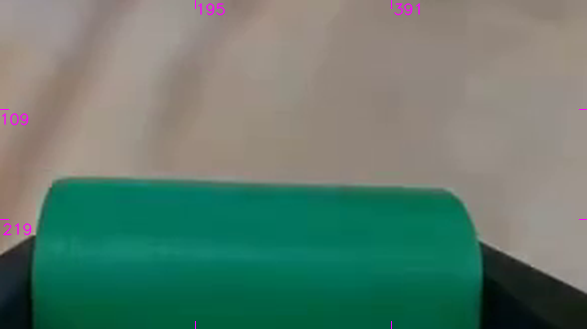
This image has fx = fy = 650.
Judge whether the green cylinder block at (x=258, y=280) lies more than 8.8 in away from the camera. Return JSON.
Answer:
{"result": false}
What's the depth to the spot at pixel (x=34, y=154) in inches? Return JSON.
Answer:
{"result_in": 9.4}
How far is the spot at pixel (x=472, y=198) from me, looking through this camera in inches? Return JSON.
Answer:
{"result_in": 7.8}
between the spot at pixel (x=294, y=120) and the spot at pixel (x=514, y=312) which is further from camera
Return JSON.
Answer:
{"result": "spot at pixel (x=294, y=120)"}
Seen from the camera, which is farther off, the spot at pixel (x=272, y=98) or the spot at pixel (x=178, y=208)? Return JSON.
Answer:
{"result": "spot at pixel (x=272, y=98)"}
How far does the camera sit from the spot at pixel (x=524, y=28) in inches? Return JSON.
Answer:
{"result_in": 9.1}
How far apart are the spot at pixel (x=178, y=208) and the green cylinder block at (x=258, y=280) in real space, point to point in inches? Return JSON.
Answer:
{"result_in": 0.6}
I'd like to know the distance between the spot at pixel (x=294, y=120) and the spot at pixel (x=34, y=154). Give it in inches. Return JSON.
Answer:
{"result_in": 4.0}
